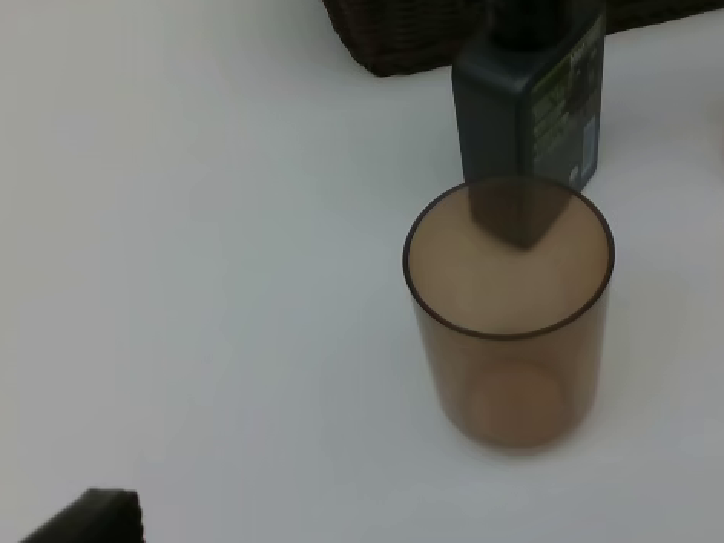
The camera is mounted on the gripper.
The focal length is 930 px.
Input: Which is farther out, the surface at (654, 385) or the surface at (691, 135)?
Output: The surface at (691, 135) is the more distant one.
Input: Which is farther out, the surface at (166, 210) or the surface at (480, 270)?
Output: The surface at (166, 210) is the more distant one.
Input: Which is farther out, the surface at (430, 318) or the surface at (382, 158)?
Output: The surface at (382, 158) is the more distant one.
Input: What's the distance from my viewpoint to the surface at (669, 437) (inches)?
Output: Maybe 14.4 inches.
